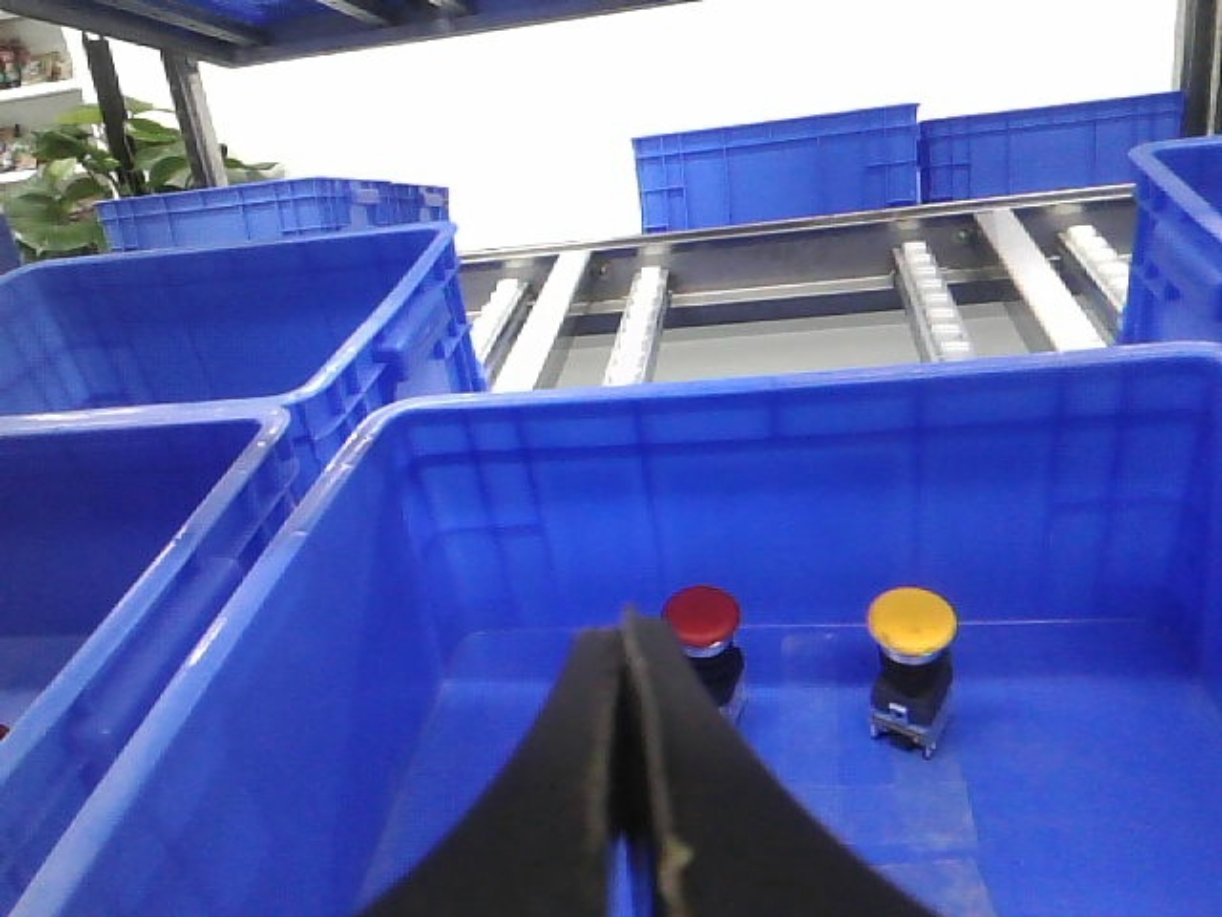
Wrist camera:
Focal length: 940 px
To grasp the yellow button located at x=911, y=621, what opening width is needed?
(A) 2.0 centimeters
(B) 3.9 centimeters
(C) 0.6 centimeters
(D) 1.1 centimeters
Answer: (B) 3.9 centimeters
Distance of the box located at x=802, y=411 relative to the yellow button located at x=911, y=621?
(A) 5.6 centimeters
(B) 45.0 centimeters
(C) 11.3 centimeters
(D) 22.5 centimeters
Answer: (C) 11.3 centimeters
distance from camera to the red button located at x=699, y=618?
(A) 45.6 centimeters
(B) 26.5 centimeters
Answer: (A) 45.6 centimeters
